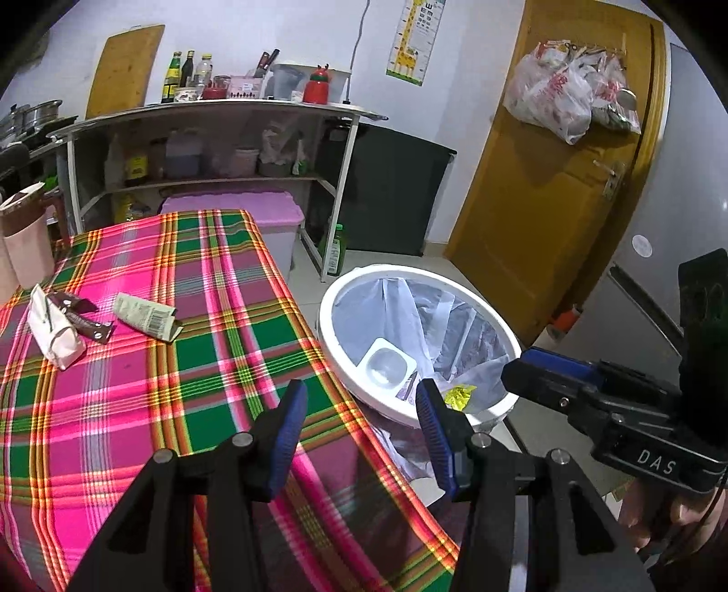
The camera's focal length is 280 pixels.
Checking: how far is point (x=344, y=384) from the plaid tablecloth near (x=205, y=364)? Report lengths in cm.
That's roughly 11.9 centimetres.
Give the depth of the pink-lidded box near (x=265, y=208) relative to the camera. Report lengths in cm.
The pink-lidded box near (x=265, y=208) sits about 93.1 centimetres away.
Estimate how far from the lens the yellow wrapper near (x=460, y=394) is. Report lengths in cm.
33.3 centimetres or so.
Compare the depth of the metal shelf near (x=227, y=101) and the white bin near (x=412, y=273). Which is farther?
The metal shelf, by depth.
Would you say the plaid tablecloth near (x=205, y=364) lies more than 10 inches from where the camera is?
no
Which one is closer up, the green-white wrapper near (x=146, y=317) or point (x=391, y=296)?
The green-white wrapper near (x=146, y=317) is closer.
